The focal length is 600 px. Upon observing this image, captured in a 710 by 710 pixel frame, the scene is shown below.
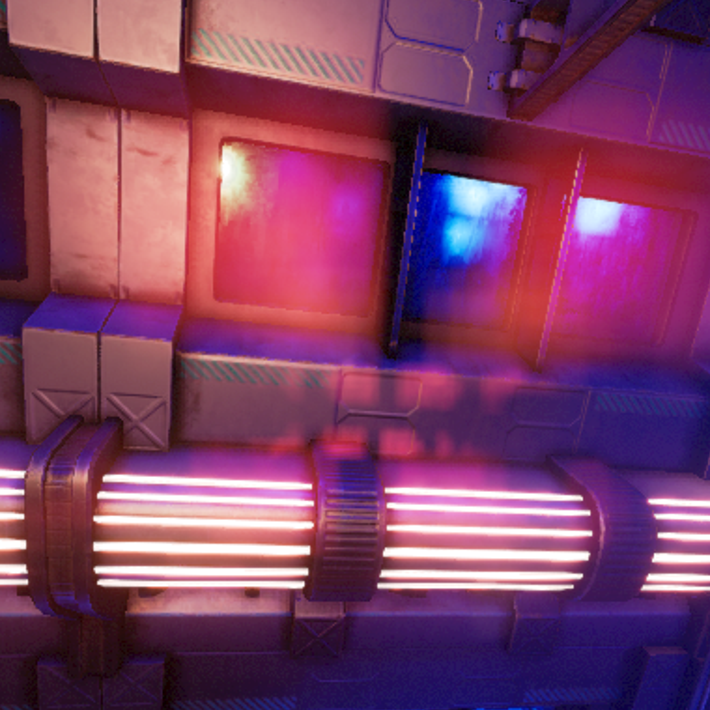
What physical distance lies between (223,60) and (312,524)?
2.75m

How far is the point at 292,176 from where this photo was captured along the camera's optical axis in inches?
180

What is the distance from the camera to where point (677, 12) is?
391 cm

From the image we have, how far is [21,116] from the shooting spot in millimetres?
4109

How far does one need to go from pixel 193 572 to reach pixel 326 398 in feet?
4.75

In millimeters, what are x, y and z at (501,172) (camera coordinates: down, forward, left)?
(-1333, 4602, -1107)

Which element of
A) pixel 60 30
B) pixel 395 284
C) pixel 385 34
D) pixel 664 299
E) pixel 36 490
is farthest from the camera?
pixel 664 299

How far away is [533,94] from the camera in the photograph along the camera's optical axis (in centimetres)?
365

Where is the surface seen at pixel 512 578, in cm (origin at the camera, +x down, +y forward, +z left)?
(148, 376, -104)

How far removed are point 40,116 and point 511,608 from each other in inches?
197

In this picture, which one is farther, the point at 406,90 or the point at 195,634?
the point at 195,634

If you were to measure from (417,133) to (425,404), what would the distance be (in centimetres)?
182

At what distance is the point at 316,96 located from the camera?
12.8 ft

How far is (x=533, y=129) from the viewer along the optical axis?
13.4ft

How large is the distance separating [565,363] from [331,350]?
1922 mm

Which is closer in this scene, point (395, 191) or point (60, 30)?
point (60, 30)

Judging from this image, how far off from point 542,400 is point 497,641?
2.16 metres

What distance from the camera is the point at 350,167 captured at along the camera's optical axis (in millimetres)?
4618

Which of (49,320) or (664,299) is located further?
(664,299)

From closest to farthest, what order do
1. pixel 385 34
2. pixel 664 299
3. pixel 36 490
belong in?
1. pixel 36 490
2. pixel 385 34
3. pixel 664 299

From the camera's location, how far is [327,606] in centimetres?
451

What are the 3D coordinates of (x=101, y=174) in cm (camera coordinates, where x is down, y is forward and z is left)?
(-115, 413, 164)

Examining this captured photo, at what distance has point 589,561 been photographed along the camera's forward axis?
380cm
